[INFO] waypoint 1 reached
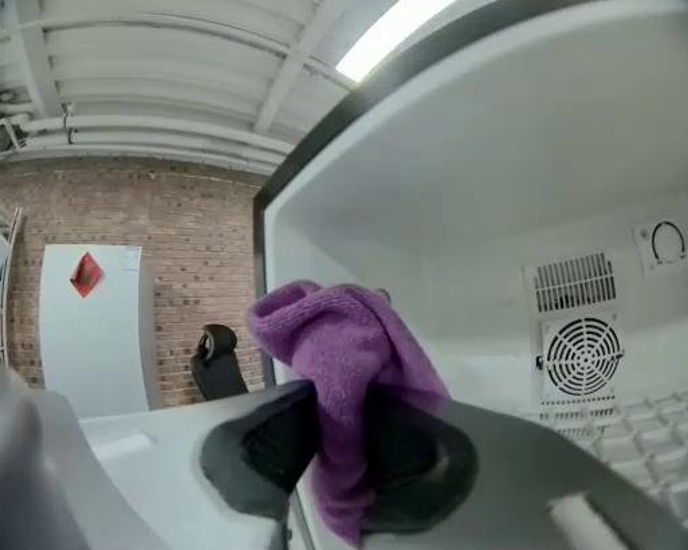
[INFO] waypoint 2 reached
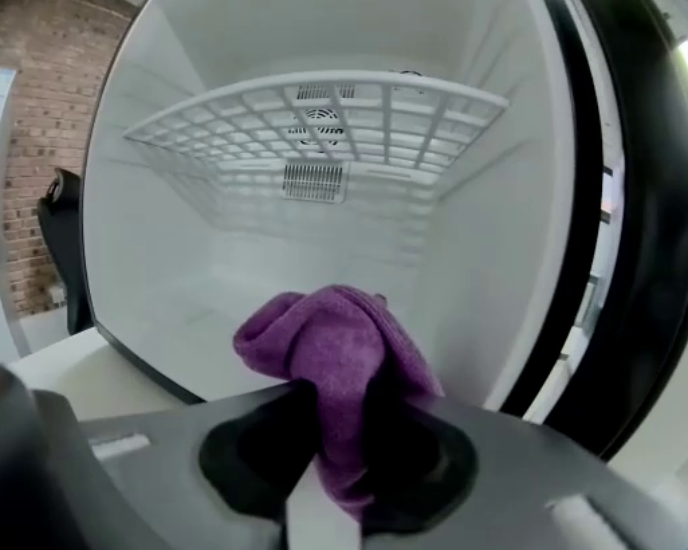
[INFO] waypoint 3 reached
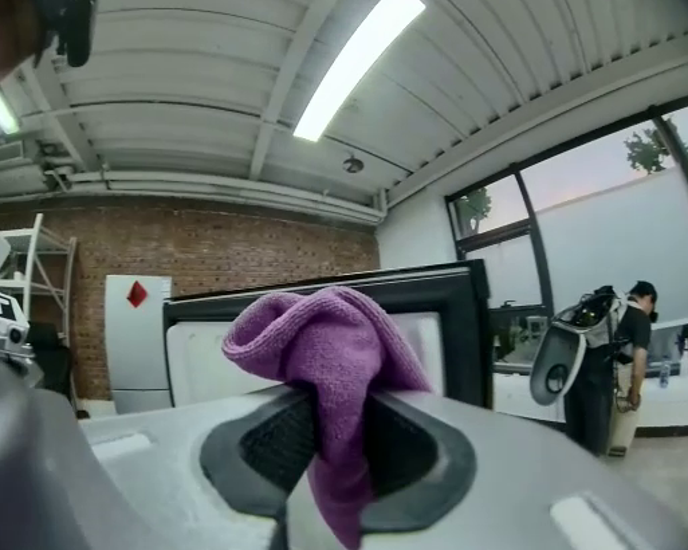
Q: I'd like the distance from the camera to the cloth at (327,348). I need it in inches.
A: About 3.3 inches
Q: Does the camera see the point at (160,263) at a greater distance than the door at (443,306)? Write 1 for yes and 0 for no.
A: 1
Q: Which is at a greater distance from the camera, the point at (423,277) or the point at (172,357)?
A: The point at (172,357)
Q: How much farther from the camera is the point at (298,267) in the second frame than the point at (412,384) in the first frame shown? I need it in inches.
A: 8.2 inches
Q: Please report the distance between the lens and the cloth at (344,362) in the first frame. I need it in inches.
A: About 3.5 inches
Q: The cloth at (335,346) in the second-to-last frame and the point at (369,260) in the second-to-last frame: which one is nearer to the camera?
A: The cloth at (335,346) in the second-to-last frame
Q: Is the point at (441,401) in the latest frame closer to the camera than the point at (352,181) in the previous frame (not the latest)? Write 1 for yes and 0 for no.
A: 1
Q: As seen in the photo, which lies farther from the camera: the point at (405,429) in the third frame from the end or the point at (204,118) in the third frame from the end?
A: The point at (204,118) in the third frame from the end
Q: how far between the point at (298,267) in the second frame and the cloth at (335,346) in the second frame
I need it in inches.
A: About 8.7 inches
